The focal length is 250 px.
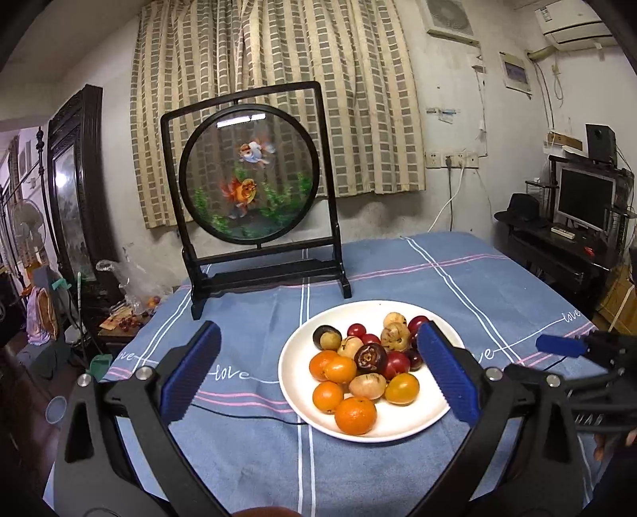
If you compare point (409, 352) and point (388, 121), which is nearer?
point (409, 352)

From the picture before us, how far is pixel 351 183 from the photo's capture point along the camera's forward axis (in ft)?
3.40

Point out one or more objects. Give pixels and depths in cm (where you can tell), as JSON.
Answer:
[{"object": "monitor", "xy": [585, 199]}, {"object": "white plate", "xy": [398, 421], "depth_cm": 22.1}, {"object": "black-framed round goldfish screen", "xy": [249, 175], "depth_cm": 47.2}, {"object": "low side table", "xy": [121, 331], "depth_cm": 84.3}, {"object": "thin black cable", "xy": [241, 417]}]

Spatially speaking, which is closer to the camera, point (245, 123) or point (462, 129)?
point (245, 123)

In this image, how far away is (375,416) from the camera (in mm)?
213

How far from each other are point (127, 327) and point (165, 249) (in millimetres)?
520

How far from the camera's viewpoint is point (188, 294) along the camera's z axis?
0.56m

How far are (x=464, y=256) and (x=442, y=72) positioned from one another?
1.05 m

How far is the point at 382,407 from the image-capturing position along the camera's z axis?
246mm

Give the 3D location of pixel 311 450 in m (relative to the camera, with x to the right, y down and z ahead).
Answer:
(-0.007, 0.221, 0.206)

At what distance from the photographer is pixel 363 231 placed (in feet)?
3.98

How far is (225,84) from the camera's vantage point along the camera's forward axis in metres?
0.83

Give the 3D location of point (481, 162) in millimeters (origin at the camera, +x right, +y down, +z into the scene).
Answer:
(898, -492, 1063)

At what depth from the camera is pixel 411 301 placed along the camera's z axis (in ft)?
1.45

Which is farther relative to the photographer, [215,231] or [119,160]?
[119,160]

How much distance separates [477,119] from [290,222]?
1225 mm

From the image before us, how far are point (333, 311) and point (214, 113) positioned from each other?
1.486 feet

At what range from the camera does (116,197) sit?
1.10 m
